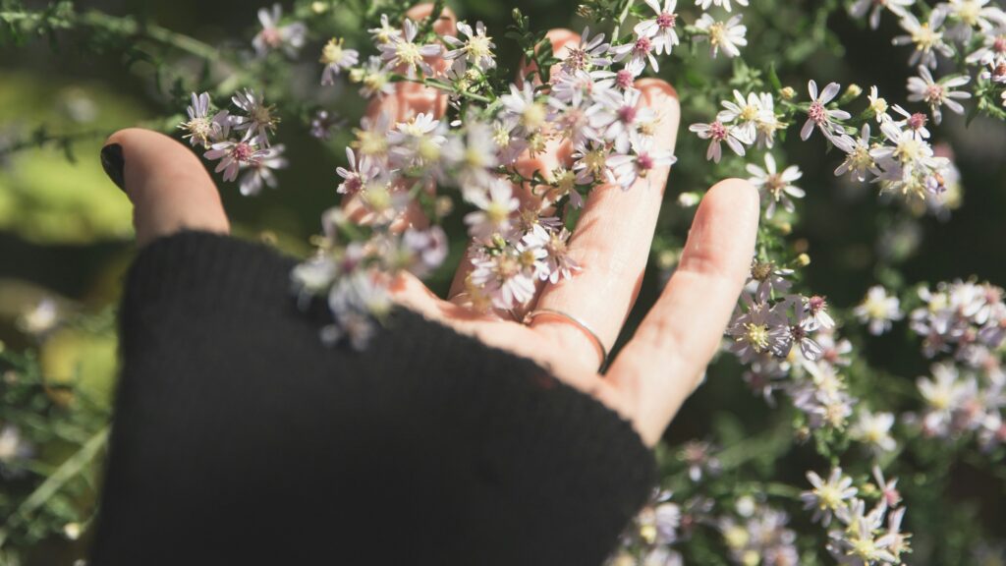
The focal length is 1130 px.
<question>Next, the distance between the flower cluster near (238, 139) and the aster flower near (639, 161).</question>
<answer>10.1cm.</answer>
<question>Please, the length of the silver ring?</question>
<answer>2.0cm.</answer>
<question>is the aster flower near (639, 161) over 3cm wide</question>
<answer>Nope.</answer>
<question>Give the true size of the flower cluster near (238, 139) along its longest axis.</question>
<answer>3.0cm.</answer>
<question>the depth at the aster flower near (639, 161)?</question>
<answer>26.2cm.</answer>
